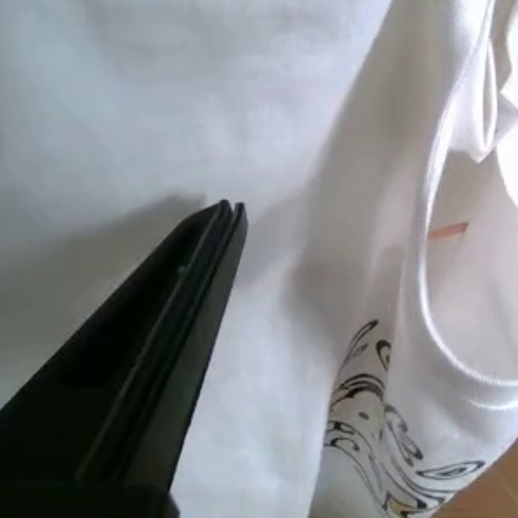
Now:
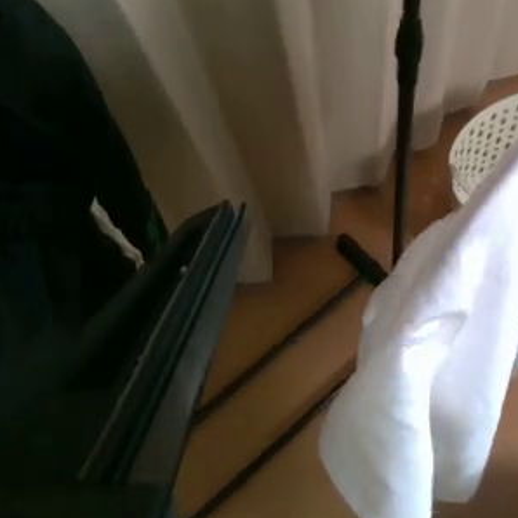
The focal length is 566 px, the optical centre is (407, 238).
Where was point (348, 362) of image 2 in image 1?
hidden
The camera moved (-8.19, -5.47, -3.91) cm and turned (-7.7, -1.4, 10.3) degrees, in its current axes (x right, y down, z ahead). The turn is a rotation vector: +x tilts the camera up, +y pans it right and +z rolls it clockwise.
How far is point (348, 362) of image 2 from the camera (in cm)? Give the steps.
Match in image 1: hidden, so can't triangulate
Estimated depth: about 127.4 cm
